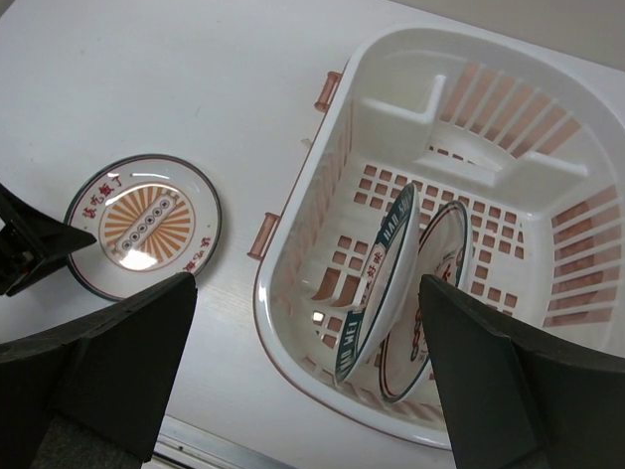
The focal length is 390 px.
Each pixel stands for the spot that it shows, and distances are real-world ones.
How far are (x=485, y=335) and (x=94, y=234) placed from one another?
52.3 cm

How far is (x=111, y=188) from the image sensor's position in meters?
0.517

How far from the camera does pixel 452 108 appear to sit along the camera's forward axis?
50.2cm

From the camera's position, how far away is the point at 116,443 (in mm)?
95

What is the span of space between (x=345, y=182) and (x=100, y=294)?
1.075ft

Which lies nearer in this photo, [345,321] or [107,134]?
[345,321]

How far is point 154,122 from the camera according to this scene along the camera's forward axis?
561mm

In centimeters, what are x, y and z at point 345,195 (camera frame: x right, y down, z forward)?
(4.3, -5.1, 51.1)

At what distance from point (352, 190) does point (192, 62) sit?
12.71 inches

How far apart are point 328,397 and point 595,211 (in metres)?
0.351

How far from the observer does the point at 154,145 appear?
1.802 ft

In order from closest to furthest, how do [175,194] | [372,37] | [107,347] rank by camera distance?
[107,347]
[372,37]
[175,194]

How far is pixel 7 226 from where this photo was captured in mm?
393

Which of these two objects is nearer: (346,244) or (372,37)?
(372,37)

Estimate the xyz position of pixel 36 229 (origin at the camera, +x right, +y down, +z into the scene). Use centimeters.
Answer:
(-29.3, -0.6, 41.5)

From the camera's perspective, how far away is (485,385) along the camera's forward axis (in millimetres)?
89

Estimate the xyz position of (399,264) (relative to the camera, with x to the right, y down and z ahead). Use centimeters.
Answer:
(6.4, 2.2, 28.3)

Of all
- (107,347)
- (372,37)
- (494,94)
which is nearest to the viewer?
(107,347)

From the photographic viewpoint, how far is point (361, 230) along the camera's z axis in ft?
1.645

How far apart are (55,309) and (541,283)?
1.948 feet

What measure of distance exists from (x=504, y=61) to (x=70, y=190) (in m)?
0.563

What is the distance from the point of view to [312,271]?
0.439 metres

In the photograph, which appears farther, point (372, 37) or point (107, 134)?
point (107, 134)
